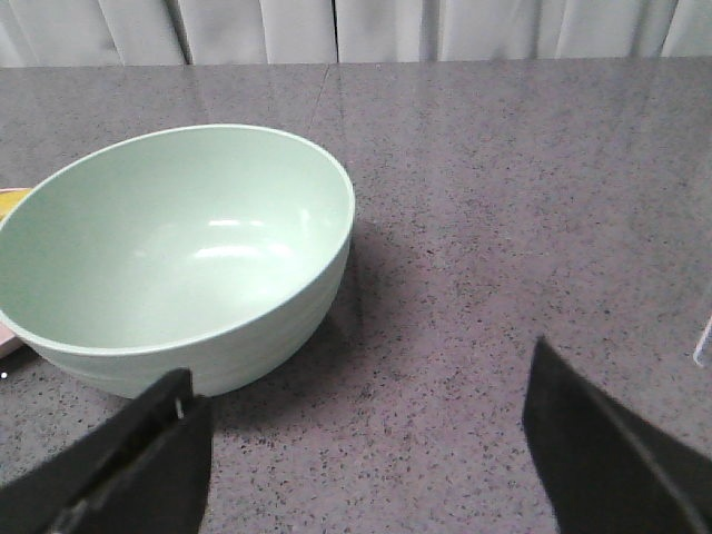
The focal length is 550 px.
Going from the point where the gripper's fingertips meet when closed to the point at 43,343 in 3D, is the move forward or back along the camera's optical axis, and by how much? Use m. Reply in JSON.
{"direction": "forward", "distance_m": 0.121}

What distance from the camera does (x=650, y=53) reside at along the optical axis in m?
0.659

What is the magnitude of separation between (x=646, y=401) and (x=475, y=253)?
150 millimetres

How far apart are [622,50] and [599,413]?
2.268 ft

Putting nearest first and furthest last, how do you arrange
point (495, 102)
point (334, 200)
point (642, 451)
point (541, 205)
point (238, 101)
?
point (642, 451) < point (334, 200) < point (541, 205) < point (495, 102) < point (238, 101)

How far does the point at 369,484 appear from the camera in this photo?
0.281 meters

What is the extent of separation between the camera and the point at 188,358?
240 millimetres

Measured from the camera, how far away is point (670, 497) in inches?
2.60

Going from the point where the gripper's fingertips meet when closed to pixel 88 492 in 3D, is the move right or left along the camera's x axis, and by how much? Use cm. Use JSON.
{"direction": "left", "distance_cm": 3.7}

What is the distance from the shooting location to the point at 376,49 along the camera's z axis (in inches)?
27.05

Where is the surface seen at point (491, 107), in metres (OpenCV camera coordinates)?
(0.148, -0.156, 0.586)

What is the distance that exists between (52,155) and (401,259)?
15.20 inches

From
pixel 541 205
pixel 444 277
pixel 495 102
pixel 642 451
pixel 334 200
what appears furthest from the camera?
pixel 495 102

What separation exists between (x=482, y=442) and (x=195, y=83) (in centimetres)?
55.5

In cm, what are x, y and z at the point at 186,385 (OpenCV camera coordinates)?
(-3.1, 2.5, 10.4)

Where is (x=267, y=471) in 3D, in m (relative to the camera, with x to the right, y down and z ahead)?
(-0.045, 0.114, 0.290)

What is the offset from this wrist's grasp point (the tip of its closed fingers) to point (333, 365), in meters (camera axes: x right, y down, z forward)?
(-0.015, 0.037, 0.223)

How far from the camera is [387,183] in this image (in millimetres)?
489

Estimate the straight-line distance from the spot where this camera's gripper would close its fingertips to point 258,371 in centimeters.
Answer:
17.4

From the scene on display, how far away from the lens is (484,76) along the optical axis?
64.5 centimetres

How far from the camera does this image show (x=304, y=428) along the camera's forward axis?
30.7 cm

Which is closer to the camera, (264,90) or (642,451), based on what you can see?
(642,451)

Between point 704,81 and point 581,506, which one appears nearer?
point 581,506

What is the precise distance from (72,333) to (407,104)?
41.7 centimetres

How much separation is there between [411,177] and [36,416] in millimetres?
335

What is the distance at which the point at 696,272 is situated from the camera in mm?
383

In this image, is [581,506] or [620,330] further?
[620,330]
